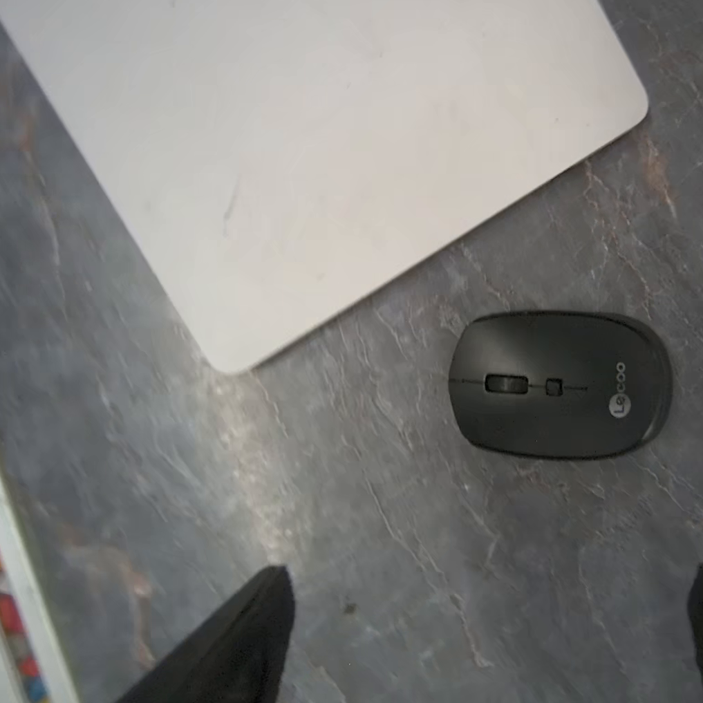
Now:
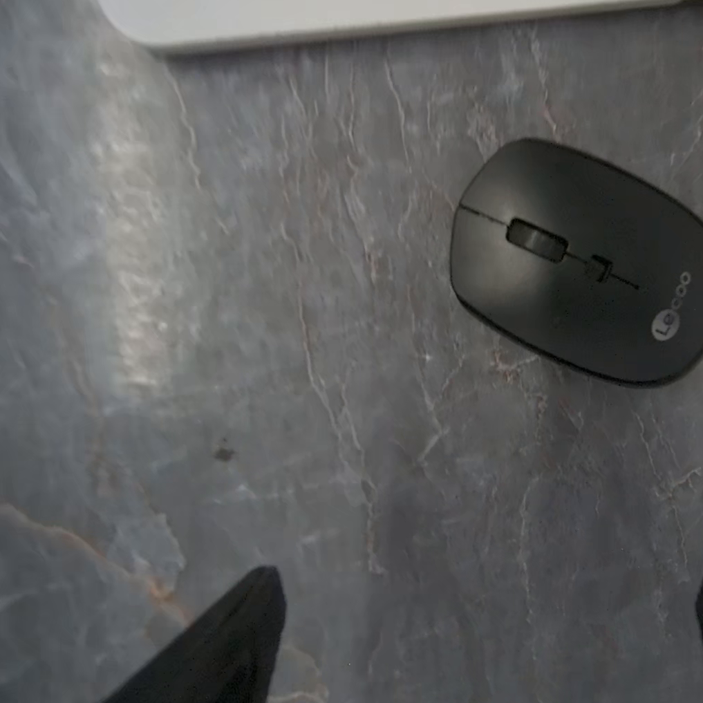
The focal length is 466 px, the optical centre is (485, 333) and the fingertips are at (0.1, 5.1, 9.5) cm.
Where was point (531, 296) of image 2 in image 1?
[518, 422]
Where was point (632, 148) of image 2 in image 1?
[560, 281]
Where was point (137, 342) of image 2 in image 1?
[276, 550]
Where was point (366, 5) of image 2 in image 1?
[351, 290]
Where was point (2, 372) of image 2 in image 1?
[204, 599]
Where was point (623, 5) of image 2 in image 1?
[512, 203]
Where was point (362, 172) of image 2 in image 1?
[381, 381]
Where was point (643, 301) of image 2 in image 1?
[594, 396]
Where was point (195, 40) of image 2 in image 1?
[263, 357]
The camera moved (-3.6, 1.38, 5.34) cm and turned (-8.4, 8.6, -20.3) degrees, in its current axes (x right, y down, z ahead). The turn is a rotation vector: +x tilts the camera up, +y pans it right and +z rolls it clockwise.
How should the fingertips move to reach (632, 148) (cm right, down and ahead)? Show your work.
In image 1: (560, 281)
Lens distortion: small
Without the rotation = (560, 281) rotated by (8.4, -8.6, 20.3) degrees = (517, 230)
Parallax in x = 517 - 632 = -115 px
Pixels from centre = 517 - 485 = 32 px
Depth = (focal length * move right - pixels from centre * move ahead) / parallax = (466 * (-3.6) - 32 * 5.34) / (-115) = (-1677.6 - 170.88) / (-115) = -1848.48 / (-115) = 16.1 cm
Right of the camera ~ 5.1 cm
Down from the camera ~ -6.0 cm
Offset = (right, down, depth) - fingertips = (5.1, -6.0, 16.1) - (0.1, 5.1, 9.5) = (5.0, -11.1, 6.6) cm
Would the fingertips close on that exact spot? no
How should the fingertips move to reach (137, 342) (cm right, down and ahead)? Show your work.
In image 1: (276, 550)
Lens distortion: small, but non-square pixels can throw off triangulation
Depth ~ 13.2 cm
Right of the camera = (x - centre x) * depth / focal length = (137 - 485) * 13.2 / 466 = -9.9 cm
Down from the camera = (y - centre y) * depth / focal length = (342 - 333) * 13.2 / 466 = 0.3 cm
Offset = (right, down, depth) - fingertips = (-9.9, 0.3, 13.2) - (0.1, 5.1, 9.5) = (-10.0, -4.8, 3.7) cm
Would the fingertips close on that exact spot? no
